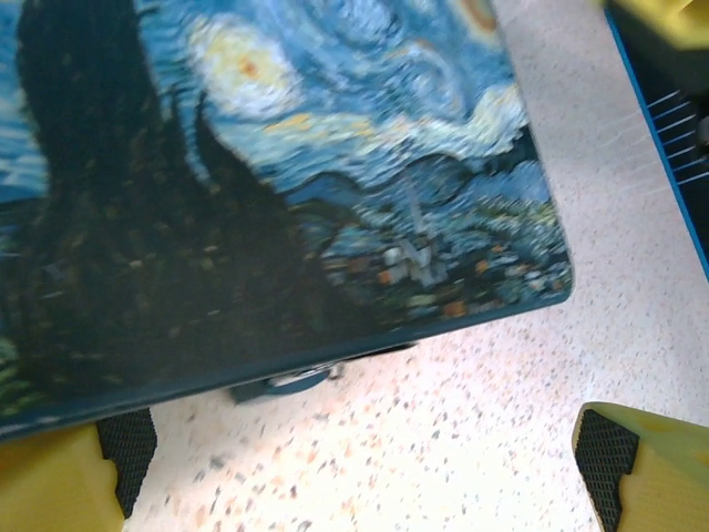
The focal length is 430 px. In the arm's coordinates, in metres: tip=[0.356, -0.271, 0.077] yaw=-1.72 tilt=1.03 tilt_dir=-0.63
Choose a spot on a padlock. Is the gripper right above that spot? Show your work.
Padlock: at (283, 386)
Going straight down, the gripper lands at: (242, 427)
Offset right in the picture ≈ 0.013 m
Offset up in the picture ≈ 0.014 m
Picture right, in the arm's axes = (cos(yaw), sin(yaw)) = (cos(-1.72), sin(-1.72)) = (-0.149, -0.989)
Picture up, in the arm's axes = (-sin(yaw), cos(yaw)) = (0.989, -0.149)
Move = offset right × picture right + offset up × picture up = 0.013 × (-0.149, -0.989) + 0.014 × (0.989, -0.149) = (0.012, -0.015) m
Target = tip + move = (0.356, -0.271) + (0.012, -0.015) = (0.368, -0.286) m
Length of the move = √(0.012² + (-0.015)²) = 0.019 m
Lined up (within 0.02 m)? 0.019 < 0.02, so yes
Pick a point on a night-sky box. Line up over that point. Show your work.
Night-sky box: at (334, 166)
Going straight down, the gripper lands at: (242, 427)
Offset right in the picture ≈ -0.017 m, after correcting for the viewing angle (in raw pixels, the point is right of the landing spot)
Offset up in the picture ≈ 0.051 m
Picture right, in the arm's axes = (cos(yaw), sin(yaw)) = (cos(-1.72), sin(-1.72)) = (-0.149, -0.989)
Picture up, in the arm's axes = (-sin(yaw), cos(yaw)) = (0.989, -0.149)
Move = offset right × picture right + offset up × picture up = -0.017 × (-0.149, -0.989) + 0.051 × (0.989, -0.149) = (0.053, 0.009) m
Target = tip + move = (0.356, -0.271) + (0.053, 0.009) = (0.409, -0.262) m
Length of the move = √(0.053² + 0.009²) = 0.054 m
Lined up before moving (within 0.02 m)? 0.054 ≥ 0.02, so no
